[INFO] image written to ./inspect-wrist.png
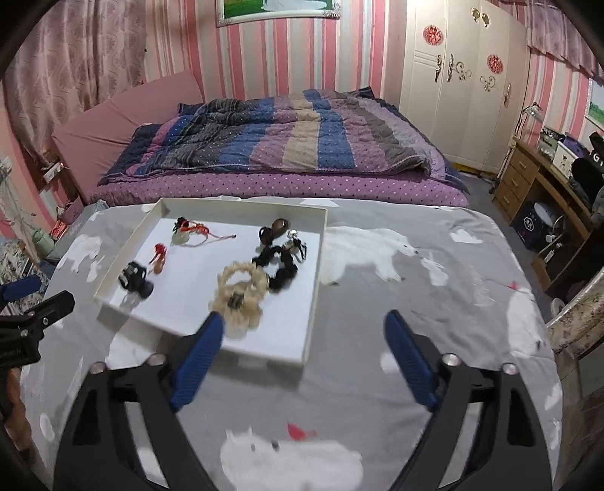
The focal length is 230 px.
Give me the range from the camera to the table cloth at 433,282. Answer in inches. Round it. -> Approximately 12 in.
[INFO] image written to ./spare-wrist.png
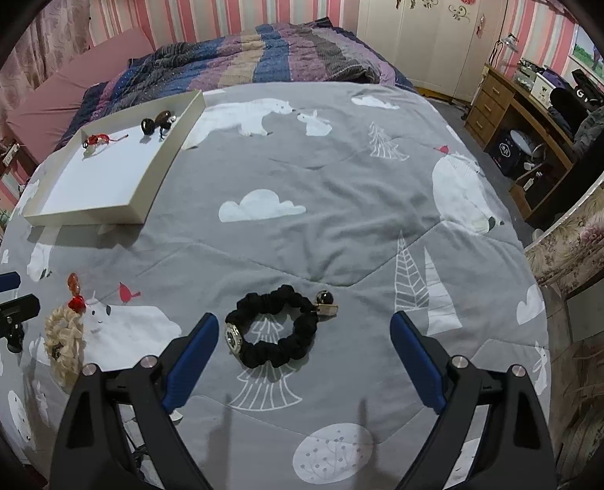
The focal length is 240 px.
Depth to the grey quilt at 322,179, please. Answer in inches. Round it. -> Approximately 9 in.
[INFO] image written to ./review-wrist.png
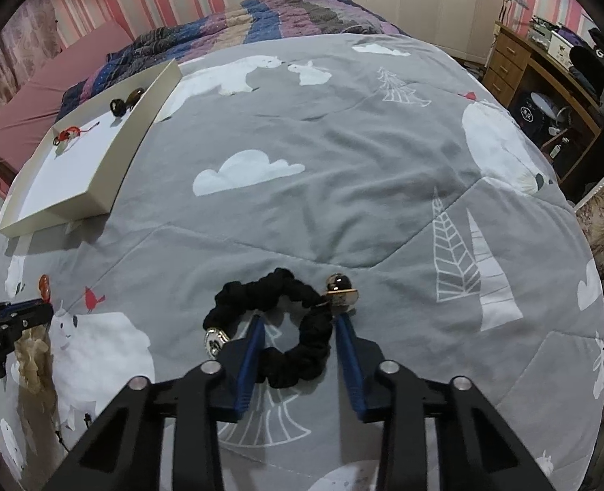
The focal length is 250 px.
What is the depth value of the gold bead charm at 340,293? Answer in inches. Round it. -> Approximately 5 in.
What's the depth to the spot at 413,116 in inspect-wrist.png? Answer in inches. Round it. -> Approximately 71 in.
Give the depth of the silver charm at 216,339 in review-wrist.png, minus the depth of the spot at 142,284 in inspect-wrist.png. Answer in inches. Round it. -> -7 in.
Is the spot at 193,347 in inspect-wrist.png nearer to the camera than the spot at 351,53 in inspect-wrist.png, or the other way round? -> The spot at 193,347 in inspect-wrist.png.
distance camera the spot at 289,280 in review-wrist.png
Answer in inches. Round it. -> Approximately 5 in.
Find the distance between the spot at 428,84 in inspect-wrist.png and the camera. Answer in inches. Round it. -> Approximately 60 in.
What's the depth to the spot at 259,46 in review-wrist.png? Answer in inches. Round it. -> Approximately 11 in.
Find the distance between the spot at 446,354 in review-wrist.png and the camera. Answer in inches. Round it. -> Approximately 4 in.
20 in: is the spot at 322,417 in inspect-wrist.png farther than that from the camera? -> No.
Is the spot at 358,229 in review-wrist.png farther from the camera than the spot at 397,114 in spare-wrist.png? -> No.
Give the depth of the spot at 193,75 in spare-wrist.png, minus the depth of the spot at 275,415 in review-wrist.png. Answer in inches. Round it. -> 32 in.
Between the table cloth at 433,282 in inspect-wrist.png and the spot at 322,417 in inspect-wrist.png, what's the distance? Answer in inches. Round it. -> Approximately 9 in.
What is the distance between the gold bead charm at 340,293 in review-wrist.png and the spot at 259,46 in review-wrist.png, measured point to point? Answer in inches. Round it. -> Approximately 14 in.
